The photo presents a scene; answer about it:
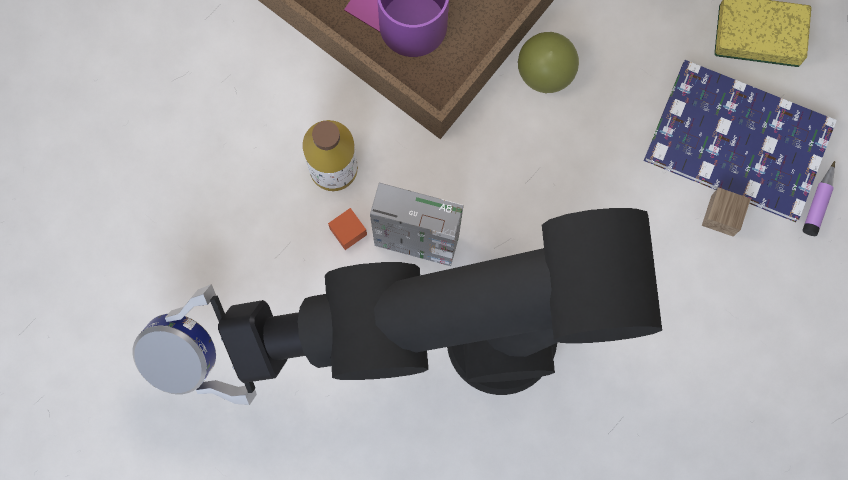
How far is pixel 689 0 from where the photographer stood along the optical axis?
1.75 meters

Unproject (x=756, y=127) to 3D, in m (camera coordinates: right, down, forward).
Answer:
(0.398, -0.135, 1.700)

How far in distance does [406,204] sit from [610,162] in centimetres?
31.4

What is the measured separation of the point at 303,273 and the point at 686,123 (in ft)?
1.61

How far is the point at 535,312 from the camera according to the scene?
1.28 metres

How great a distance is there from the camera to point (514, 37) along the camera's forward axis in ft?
5.51

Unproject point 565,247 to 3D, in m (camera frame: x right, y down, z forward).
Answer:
(0.124, 0.007, 1.241)

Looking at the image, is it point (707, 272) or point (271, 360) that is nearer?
point (271, 360)

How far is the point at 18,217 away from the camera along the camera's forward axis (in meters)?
1.69

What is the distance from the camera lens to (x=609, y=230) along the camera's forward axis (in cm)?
123.0

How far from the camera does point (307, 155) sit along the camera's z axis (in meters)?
1.59

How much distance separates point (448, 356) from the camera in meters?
1.66

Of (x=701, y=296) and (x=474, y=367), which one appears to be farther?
(x=701, y=296)

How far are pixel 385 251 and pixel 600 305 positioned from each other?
19.98 inches

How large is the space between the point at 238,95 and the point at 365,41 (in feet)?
0.55

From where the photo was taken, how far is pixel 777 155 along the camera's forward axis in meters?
1.69
